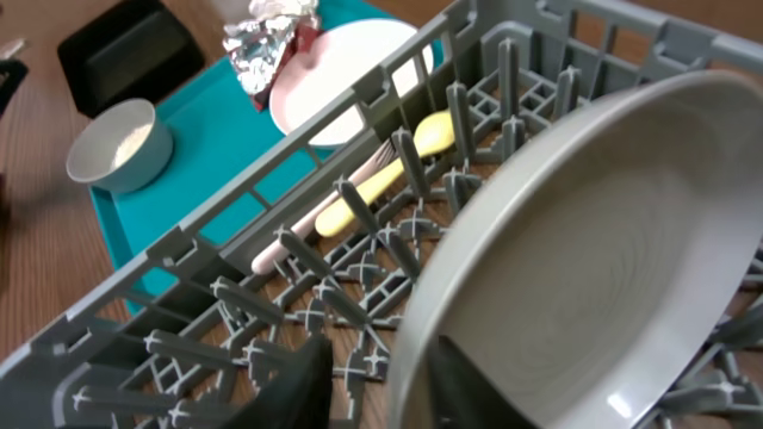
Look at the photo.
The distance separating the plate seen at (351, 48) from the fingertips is 43.6 cm.
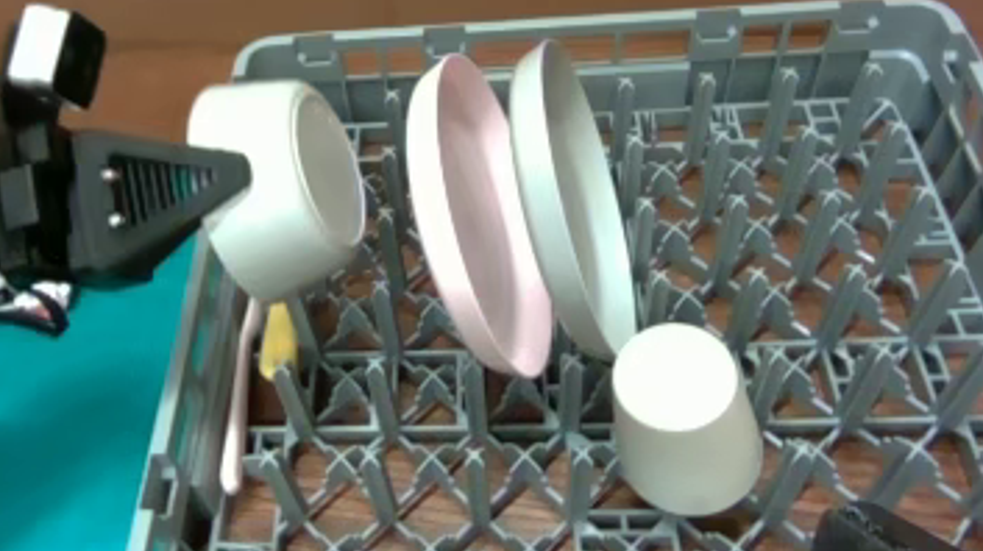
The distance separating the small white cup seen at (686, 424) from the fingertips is 35.2 cm.
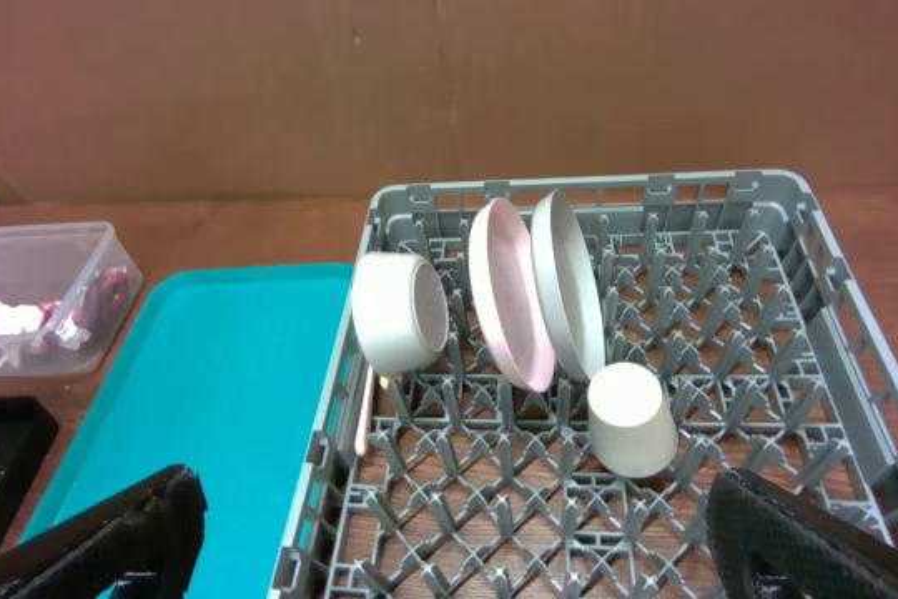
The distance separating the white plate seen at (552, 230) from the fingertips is 38.1 cm.
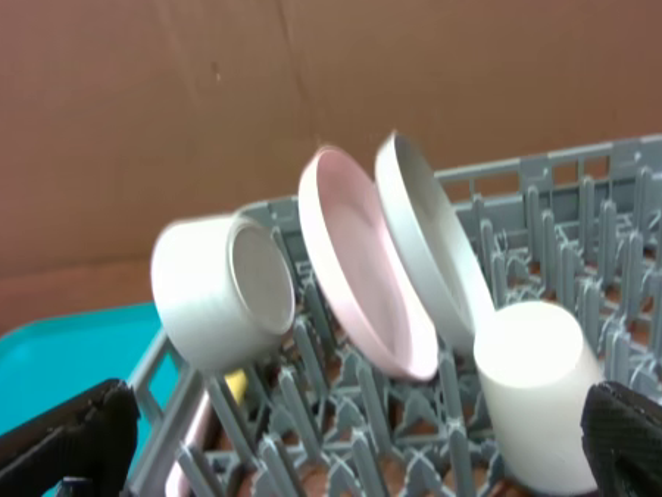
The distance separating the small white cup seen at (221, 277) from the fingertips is 22.2 cm.
